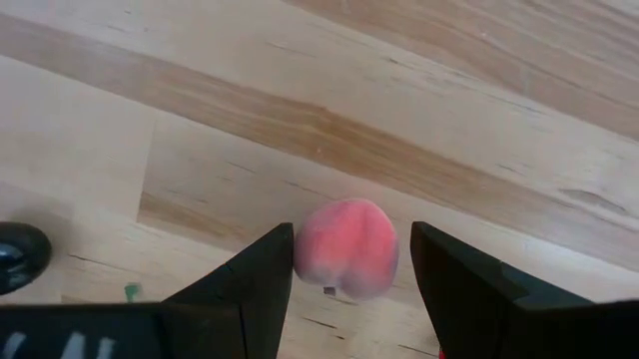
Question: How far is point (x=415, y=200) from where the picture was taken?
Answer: Measured from the camera, point (x=415, y=200) is 12.0 cm away.

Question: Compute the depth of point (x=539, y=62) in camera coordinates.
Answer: Measured from the camera, point (x=539, y=62) is 10.6 cm away.

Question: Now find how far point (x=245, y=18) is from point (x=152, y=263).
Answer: The distance separating point (x=152, y=263) and point (x=245, y=18) is roughly 9.7 cm.

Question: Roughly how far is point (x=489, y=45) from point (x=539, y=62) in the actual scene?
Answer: The distance separating point (x=489, y=45) and point (x=539, y=62) is roughly 1.8 cm.

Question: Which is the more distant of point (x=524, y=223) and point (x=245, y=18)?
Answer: Depth comparison of point (x=524, y=223) and point (x=245, y=18): the farther is point (x=524, y=223).

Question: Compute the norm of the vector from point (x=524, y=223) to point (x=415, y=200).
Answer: The real-world distance between point (x=524, y=223) and point (x=415, y=200) is approximately 4.4 cm.

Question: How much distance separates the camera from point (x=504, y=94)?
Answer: Point (x=504, y=94) appears at a camera distance of 10.9 cm.

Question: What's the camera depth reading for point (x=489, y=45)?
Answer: The camera sees point (x=489, y=45) at a depth of 10.4 cm.

